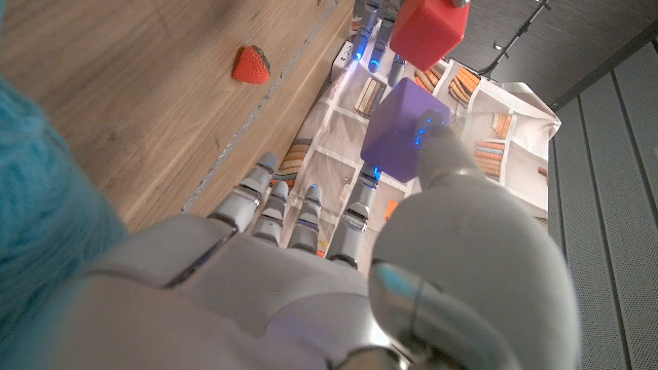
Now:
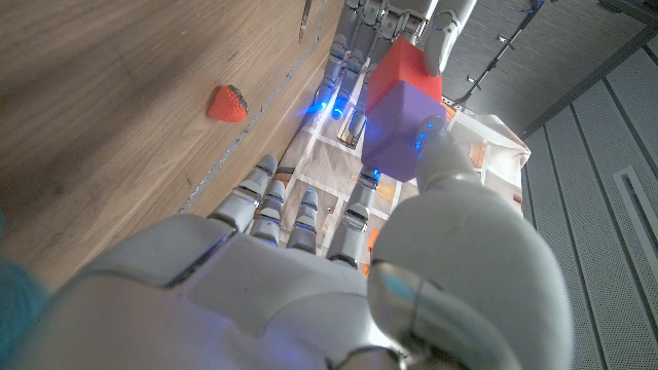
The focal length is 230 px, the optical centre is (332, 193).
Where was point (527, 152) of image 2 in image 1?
[557, 123]
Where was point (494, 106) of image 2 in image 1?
[522, 75]
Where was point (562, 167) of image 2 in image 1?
[596, 140]
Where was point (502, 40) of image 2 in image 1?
[536, 0]
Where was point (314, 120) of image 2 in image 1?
[331, 90]
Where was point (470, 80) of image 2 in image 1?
[497, 48]
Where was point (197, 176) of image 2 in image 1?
[224, 138]
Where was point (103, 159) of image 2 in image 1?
[146, 111]
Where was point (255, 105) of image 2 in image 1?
[275, 70]
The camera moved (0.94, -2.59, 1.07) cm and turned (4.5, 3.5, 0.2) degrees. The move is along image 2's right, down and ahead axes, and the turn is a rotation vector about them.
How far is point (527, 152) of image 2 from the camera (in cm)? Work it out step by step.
In image 1: (557, 123)
Lens distortion: small
Without the rotation = (557, 123) rotated by (-4.5, -3.5, -0.2) degrees = (527, 145)
Parallax in y = 145 − 152 = -7 px, too small to triangulate
Depth ≈ 91.6 cm
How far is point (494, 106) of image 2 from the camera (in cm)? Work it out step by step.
In image 1: (522, 75)
Lens distortion: small, but non-square pixels can throw off triangulation
Depth ≈ 181.0 cm
